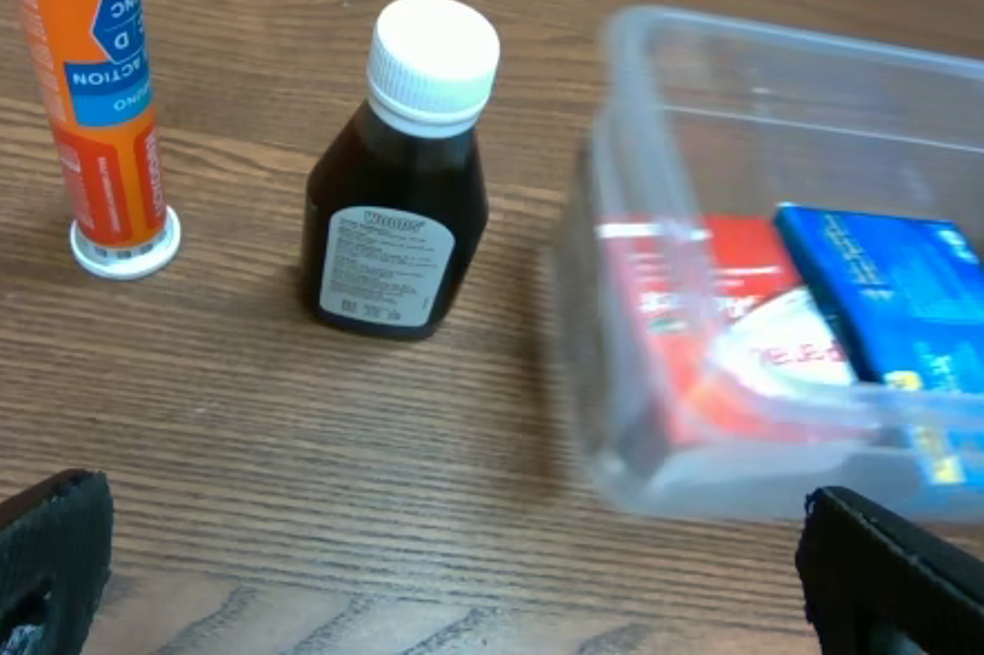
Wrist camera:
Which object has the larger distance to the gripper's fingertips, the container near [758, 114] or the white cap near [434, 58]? the container
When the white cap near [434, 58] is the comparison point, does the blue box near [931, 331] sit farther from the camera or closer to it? farther
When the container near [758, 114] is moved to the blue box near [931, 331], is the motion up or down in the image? down
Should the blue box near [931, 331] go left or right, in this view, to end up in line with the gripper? left
